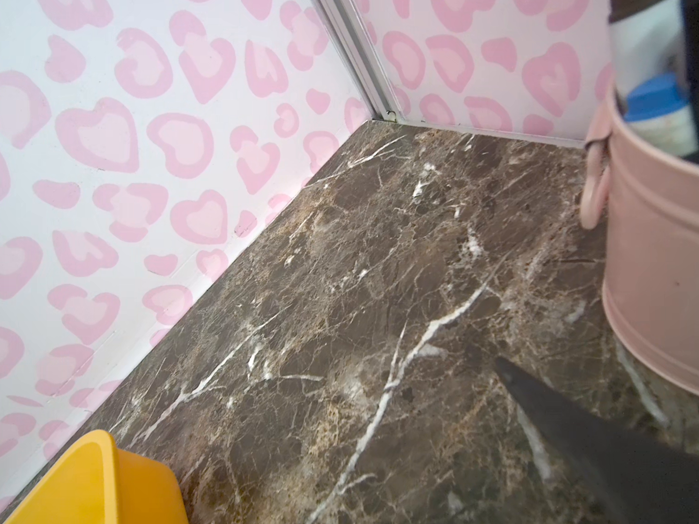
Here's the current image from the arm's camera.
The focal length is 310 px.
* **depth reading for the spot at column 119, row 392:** 0.41 m.
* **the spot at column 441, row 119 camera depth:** 0.41 m.
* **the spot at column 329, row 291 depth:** 0.31 m.
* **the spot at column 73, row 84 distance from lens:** 0.34 m.
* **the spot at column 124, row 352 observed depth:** 0.48 m.
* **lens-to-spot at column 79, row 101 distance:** 0.34 m.
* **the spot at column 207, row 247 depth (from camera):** 0.48 m.
